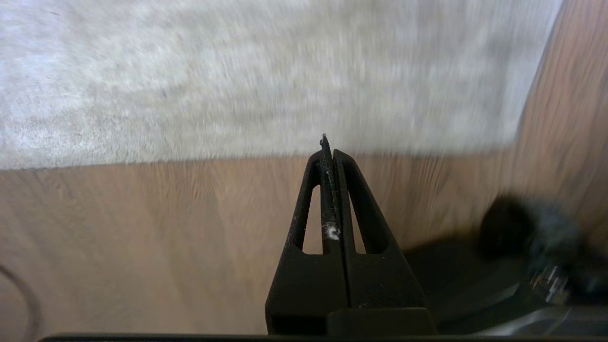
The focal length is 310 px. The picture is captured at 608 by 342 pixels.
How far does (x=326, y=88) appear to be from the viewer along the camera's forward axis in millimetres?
435

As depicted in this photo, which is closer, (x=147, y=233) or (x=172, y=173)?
(x=172, y=173)

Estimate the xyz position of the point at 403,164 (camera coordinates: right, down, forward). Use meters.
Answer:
(0.159, -0.016, 0.504)

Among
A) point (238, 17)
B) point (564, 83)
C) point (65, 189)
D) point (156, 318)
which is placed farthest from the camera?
point (156, 318)

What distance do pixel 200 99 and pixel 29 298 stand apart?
650 mm

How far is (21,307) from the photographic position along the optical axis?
699 millimetres

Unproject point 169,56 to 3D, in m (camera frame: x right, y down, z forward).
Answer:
(-0.184, -0.159, 0.417)

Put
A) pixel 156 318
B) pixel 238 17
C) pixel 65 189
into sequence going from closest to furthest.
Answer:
pixel 238 17
pixel 65 189
pixel 156 318

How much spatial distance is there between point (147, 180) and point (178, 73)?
0.203m

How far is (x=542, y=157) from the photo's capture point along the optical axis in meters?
0.496

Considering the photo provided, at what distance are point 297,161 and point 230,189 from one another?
12.8 cm

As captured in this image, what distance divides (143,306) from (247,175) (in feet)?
1.413

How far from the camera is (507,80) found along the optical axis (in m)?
0.417

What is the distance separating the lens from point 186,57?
16.42 inches

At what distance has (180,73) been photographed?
16.84 inches

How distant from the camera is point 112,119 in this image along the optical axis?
467 mm

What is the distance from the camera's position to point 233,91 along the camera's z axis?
0.439 metres

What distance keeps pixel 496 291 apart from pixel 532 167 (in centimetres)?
26.3

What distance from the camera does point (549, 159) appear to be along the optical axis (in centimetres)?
49.8

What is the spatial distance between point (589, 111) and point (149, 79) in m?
0.646

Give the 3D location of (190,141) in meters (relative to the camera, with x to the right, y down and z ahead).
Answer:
(-0.178, -0.050, 0.478)

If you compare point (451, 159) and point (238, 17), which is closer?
point (238, 17)

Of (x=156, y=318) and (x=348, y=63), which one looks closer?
(x=348, y=63)
